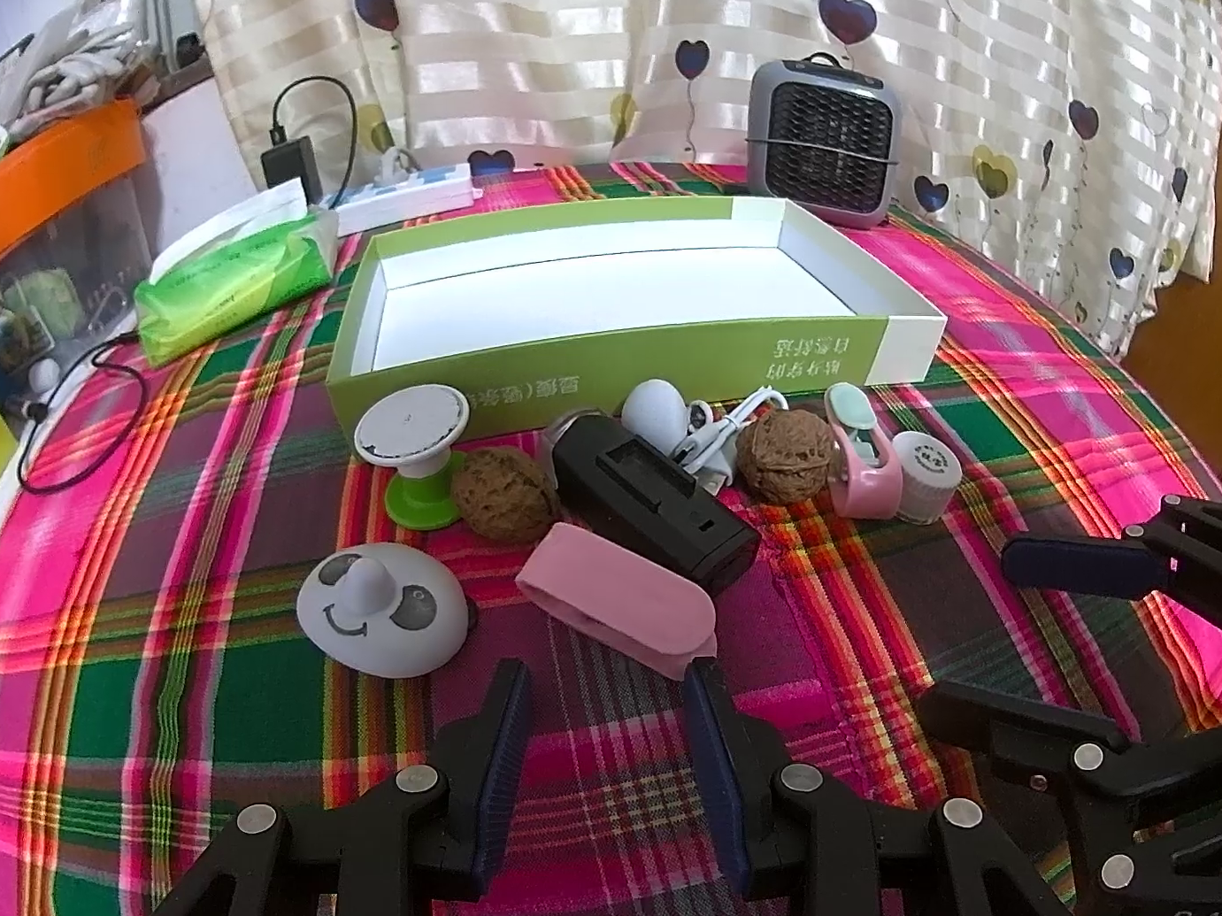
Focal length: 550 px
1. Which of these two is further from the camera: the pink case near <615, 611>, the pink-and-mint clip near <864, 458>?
The pink-and-mint clip.
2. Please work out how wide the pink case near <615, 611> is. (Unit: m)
~0.021 metres.
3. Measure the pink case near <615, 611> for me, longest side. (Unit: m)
~0.048 metres.
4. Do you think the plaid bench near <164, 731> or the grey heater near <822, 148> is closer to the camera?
The plaid bench.
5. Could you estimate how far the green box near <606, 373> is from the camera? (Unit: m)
~0.174 metres.
